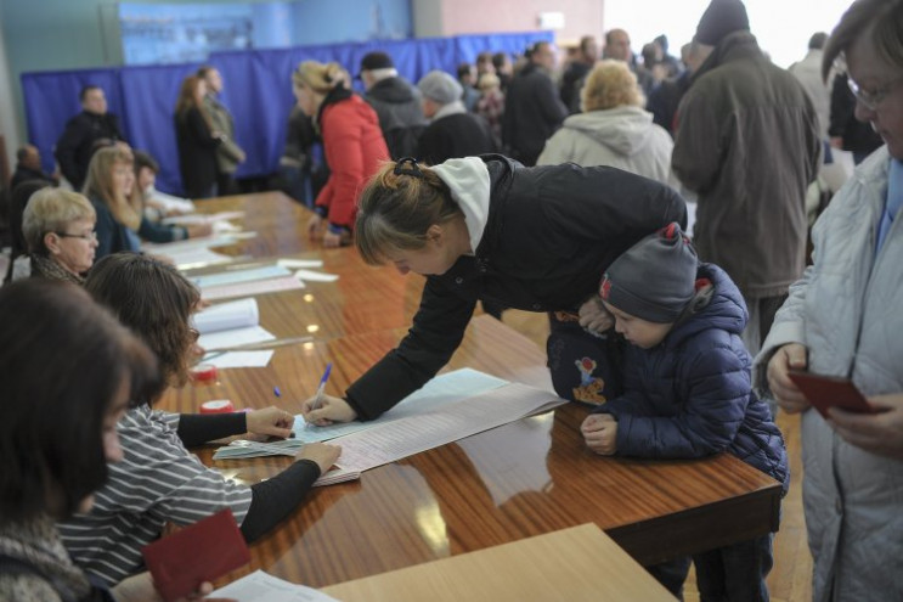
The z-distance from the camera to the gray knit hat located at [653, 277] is 2.4 meters.
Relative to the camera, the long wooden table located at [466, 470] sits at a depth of 2.5 meters.
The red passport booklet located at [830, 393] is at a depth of 2.0 meters.
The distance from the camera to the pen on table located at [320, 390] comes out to 2.8 meters.
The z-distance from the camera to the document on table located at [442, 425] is 2.7 meters.
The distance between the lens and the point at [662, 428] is 2.4 meters.
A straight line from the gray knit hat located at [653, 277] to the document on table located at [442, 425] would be 0.6 meters long.
